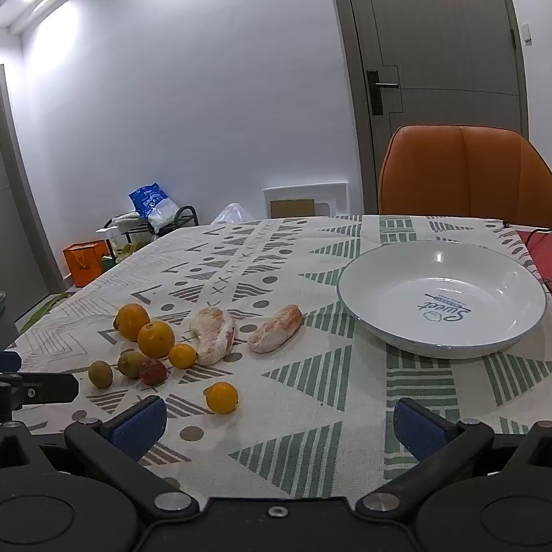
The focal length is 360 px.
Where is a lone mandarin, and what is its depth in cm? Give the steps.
Position in the image: (221, 398)
Edges: (218, 381), (225, 414)
Apparent size = √((225 - 218)² + (414 - 381)²) = 34 px
Real size ≈ 2.6 cm
Depth = focal length × real size / apparent size = 360 × 2.6 / 34 = 27.5 cm
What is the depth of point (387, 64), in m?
1.33
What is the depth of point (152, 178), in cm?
203.8
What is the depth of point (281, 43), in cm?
140.7
